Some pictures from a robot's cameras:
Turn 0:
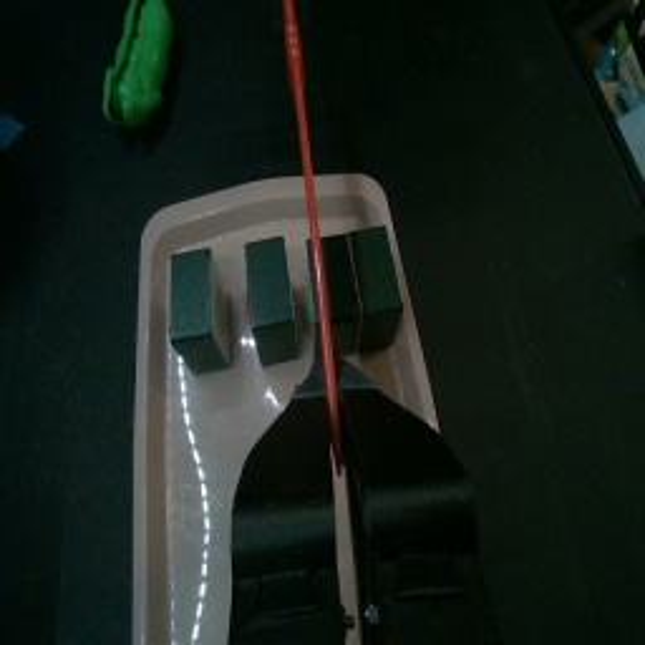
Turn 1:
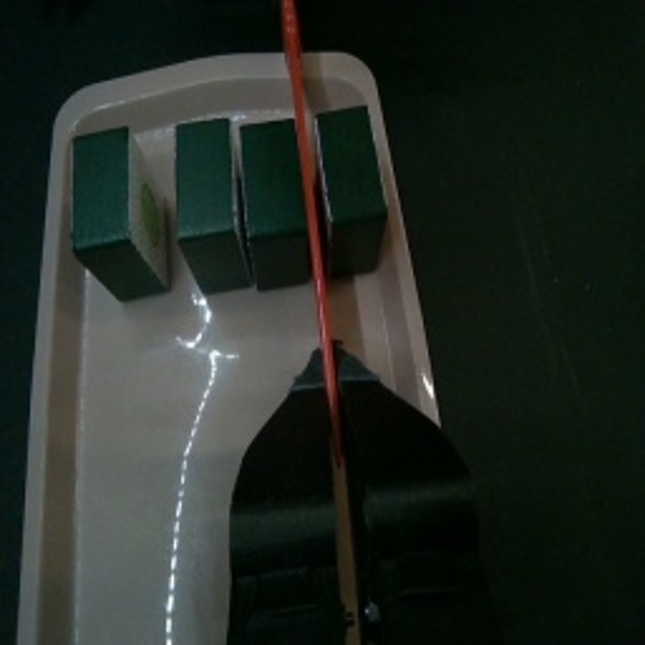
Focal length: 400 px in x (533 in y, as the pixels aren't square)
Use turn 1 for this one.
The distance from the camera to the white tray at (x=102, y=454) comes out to 15.4 cm.
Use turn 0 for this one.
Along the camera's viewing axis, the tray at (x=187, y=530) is 19.9 cm out.
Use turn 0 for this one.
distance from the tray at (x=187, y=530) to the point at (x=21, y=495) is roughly 9.4 cm
